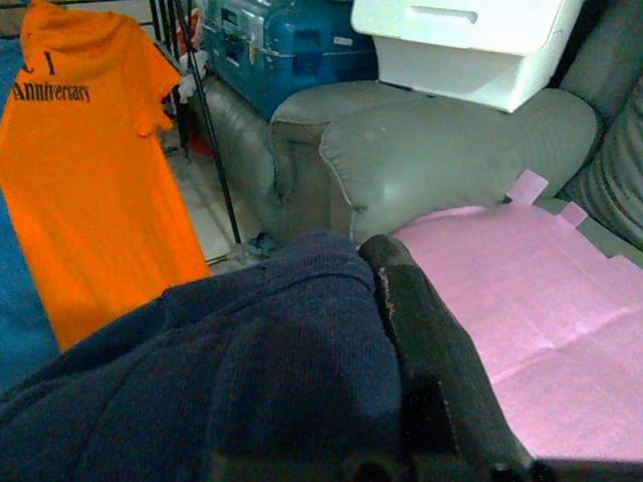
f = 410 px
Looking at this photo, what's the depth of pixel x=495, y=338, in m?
0.515

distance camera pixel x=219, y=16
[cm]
111.2

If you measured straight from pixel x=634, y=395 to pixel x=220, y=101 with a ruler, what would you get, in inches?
44.7

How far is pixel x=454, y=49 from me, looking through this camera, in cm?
72.3

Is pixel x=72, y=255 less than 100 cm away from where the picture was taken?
Yes.

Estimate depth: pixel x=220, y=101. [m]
1.184

